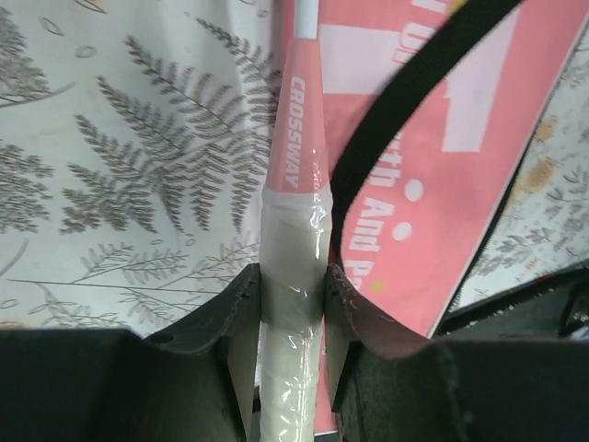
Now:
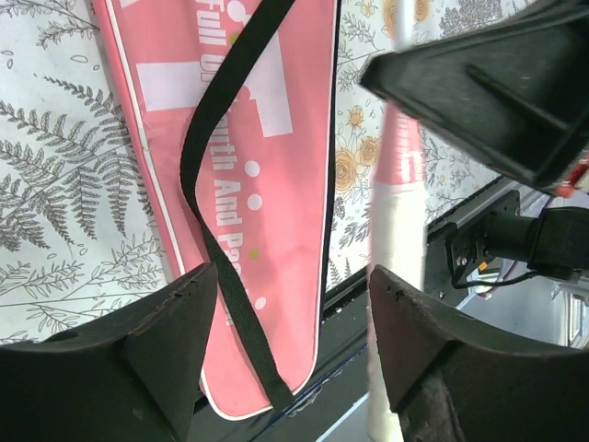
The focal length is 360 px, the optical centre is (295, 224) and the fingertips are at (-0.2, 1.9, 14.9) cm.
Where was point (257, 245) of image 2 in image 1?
[384, 278]
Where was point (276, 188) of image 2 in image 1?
[432, 219]
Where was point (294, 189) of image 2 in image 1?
[452, 224]
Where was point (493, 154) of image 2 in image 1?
out of view
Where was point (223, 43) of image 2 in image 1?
[440, 10]
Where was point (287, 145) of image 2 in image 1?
[465, 168]
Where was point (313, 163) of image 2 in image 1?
[486, 195]
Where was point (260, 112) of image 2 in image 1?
[450, 118]
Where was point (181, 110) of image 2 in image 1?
[353, 97]
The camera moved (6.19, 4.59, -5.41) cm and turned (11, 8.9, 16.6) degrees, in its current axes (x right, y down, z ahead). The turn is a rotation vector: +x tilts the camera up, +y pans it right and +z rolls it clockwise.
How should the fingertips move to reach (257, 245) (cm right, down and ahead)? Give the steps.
Same point in image 1: (384, 278)
Lens distortion: small
Corrected for the turn = (384, 278) rotated by (-11, -8.9, -16.6) degrees = (351, 327)
Disparity in x = 351 − 257 = 94 px
Pixels from centre = 351 − 295 = 56 px
Depth = (focal length × move right − pixels from centre × move ahead) / disparity = (360 × 6.19 − 56 × (-5.41)) / 94 = (2228.4 − (-302.96)) / 94 = 2531.36 / 94 = 26.9 cm
Right of the camera = (x − centre x) × depth / focal length = (257 − 295) × 26.9 / 360 = -2.8 cm
Down from the camera = (y − centre y) × depth / focal length = (245 − 224) × 26.9 / 360 = 1.6 cm
Offset = (right, down, depth) − fingertips = (-2.8, 1.6, 26.9) − (-0.2, 1.9, 14.9) = (-2.6, -0.3, 12.0) cm
Between the fingers? no
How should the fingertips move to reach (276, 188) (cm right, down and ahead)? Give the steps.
Same point in image 1: (432, 219)
Lens distortion: small
Corrected for the turn = (432, 219) rotated by (-11, -8.9, -16.6) degrees = (375, 257)
Disparity in x = 375 − 276 = 99 px
Pixels from centre = 375 − 295 = 80 px
Depth = (focal length × move right − pixels from centre × move ahead) / disparity = (360 × 6.19 − 80 × (-5.41)) / 99 = (2228.4 − (-432.8)) / 99 = 2661.2 / 99 = 26.9 cm
Right of the camera = (x − centre x) × depth / focal length = (276 − 295) × 26.9 / 360 = -1.4 cm
Down from the camera = (y − centre y) × depth / focal length = (188 − 224) × 26.9 / 360 = -2.7 cm
Offset = (right, down, depth) − fingertips = (-1.4, -2.7, 26.9) − (-0.2, 1.9, 14.9) = (-1.2, -4.6, 12.0) cm
Between the fingers? no
